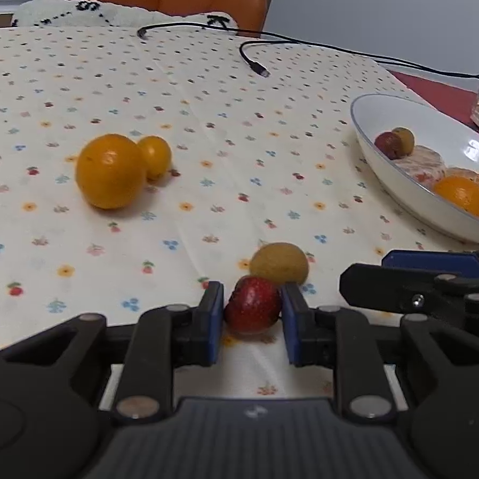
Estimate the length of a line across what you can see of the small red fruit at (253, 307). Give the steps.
Physical size ≈ 2.3 cm
Opposite edges: (242, 333), (267, 279)
Size in the image = √((267 − 242)² + (333 − 279)²) = 60 px
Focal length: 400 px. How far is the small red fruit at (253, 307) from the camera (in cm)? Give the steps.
Depth = focal length × physical size / size in the image = 400 × 2.3 / 60 = 15.3 cm
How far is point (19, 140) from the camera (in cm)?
22.6
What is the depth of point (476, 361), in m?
0.073
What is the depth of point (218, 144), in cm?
28.5
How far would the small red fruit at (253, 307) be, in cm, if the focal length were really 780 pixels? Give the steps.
Depth = focal length × physical size / size in the image = 780 × 2.3 / 60 = 29.9 cm
